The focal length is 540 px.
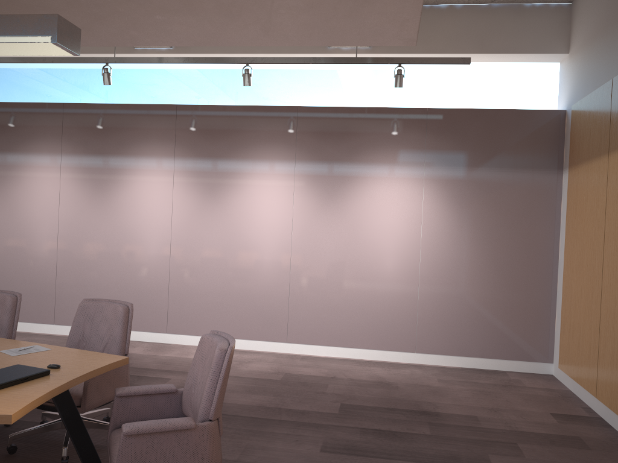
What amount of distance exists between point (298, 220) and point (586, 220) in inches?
124

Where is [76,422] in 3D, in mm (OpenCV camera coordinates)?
(-1322, 1086, 3042)

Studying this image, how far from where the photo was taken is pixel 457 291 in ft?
20.6

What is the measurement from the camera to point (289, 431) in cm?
408

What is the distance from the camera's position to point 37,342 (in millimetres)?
6561

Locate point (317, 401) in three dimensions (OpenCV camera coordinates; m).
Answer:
(0.08, 1.53, 4.81)

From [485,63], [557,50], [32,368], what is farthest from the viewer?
[485,63]

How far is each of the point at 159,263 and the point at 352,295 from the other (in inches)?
97.8

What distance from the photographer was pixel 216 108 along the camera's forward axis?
670 centimetres

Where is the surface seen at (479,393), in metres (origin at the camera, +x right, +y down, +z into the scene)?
(1.69, 1.60, 5.29)

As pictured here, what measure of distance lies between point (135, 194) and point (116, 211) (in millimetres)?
347

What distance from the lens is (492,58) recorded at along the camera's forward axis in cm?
639

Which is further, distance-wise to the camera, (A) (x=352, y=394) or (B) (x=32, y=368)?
(A) (x=352, y=394)

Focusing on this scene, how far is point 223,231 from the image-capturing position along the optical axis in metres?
6.70

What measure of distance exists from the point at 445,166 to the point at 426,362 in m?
2.33

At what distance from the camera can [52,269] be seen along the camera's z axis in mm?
7029

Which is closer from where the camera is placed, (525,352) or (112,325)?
(112,325)

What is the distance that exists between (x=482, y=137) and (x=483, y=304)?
1.96 meters

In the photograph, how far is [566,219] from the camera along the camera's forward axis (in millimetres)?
5912

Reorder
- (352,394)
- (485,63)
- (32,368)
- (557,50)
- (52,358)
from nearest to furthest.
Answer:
(32,368)
(52,358)
(352,394)
(557,50)
(485,63)

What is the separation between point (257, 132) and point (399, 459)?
426 cm

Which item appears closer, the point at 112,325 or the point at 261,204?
the point at 112,325

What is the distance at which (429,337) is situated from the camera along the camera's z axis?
634 cm
